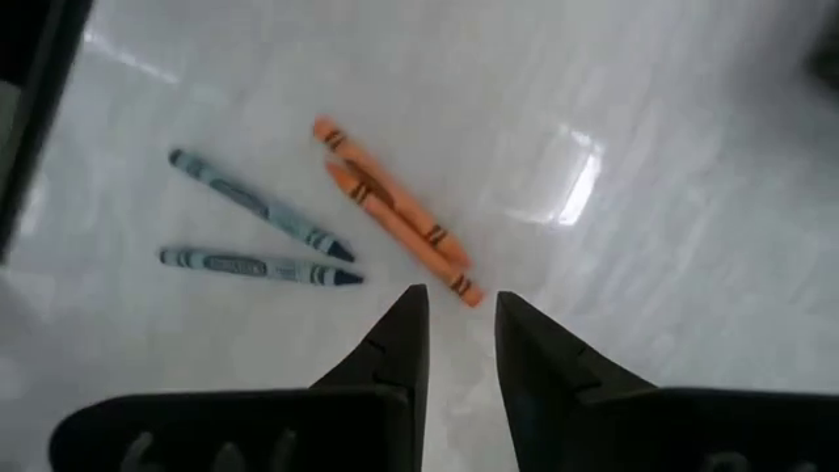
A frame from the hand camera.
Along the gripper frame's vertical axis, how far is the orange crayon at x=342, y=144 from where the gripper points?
Up: 2.8 cm
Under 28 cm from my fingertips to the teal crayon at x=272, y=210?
Yes
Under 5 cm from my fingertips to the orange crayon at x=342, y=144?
No
